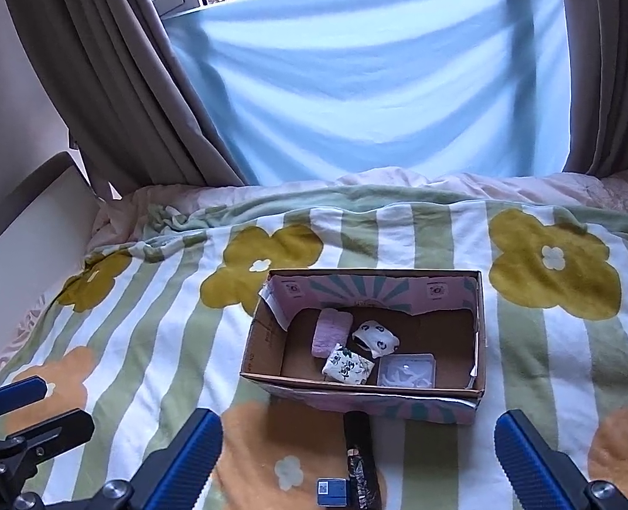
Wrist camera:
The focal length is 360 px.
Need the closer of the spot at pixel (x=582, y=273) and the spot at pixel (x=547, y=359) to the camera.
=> the spot at pixel (x=547, y=359)
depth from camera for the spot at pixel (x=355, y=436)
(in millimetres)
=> 427 mm
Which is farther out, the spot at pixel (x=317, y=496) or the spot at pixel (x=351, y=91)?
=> the spot at pixel (x=351, y=91)
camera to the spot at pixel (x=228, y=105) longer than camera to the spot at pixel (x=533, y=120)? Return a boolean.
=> true
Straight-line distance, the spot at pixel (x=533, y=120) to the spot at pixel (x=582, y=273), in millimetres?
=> 615 mm
